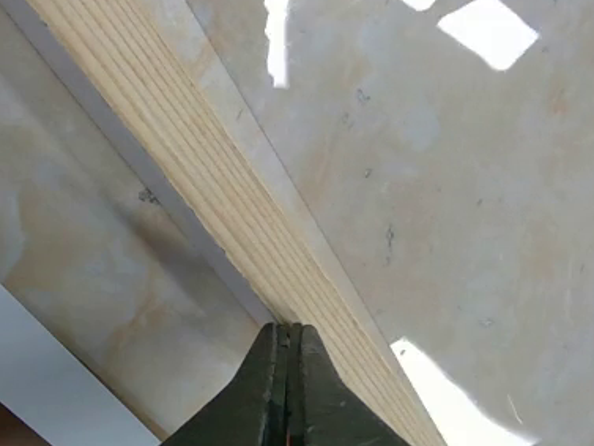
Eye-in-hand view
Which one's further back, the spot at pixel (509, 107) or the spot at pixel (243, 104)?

the spot at pixel (509, 107)

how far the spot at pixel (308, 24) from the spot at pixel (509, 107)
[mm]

73 mm

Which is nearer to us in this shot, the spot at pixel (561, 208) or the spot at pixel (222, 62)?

the spot at pixel (222, 62)

